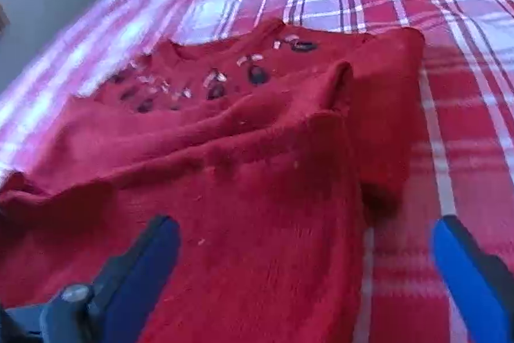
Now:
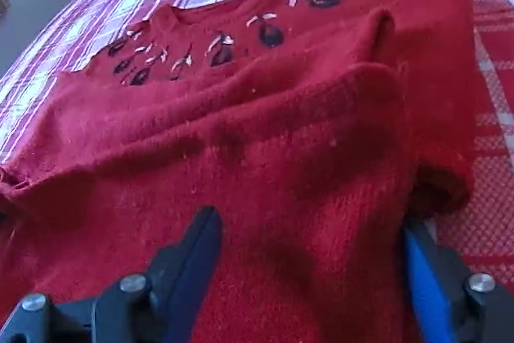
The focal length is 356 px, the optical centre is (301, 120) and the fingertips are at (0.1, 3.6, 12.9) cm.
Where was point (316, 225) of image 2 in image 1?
[286, 233]
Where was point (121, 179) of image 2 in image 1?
[137, 191]
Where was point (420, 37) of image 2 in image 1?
[372, 83]
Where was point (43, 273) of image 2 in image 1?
[56, 272]
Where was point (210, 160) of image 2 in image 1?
[209, 177]
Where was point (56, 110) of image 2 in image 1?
[69, 131]
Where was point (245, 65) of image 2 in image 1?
[235, 102]
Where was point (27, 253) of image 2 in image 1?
[40, 254]
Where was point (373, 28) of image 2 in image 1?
[335, 77]
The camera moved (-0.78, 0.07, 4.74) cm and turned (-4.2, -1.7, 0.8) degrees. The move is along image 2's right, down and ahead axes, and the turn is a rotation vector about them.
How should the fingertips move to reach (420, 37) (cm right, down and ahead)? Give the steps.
Match in image 1: (372, 83)
Lens distortion: too large to triangulate
Depth by eye ≈ 16.7 cm
Right of the camera ≈ 5.9 cm
Down from the camera ≈ -4.1 cm
Offset = (right, down, depth) - fingertips = (5.9, -4.1, 16.7) - (0.1, 3.6, 12.9) = (5.8, -7.7, 3.8) cm
Between the fingers? no
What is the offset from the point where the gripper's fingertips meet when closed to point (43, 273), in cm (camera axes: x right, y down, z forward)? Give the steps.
Match in image 1: (56, 272)
Lens distortion: too large to triangulate
Depth by eye ≈ 15.0 cm
Right of the camera ≈ -14.8 cm
Down from the camera ≈ 8.8 cm
Offset = (right, down, depth) - fingertips = (-14.8, 8.8, 15.0) - (0.1, 3.6, 12.9) = (-14.9, 5.2, 2.1) cm
Between the fingers? no
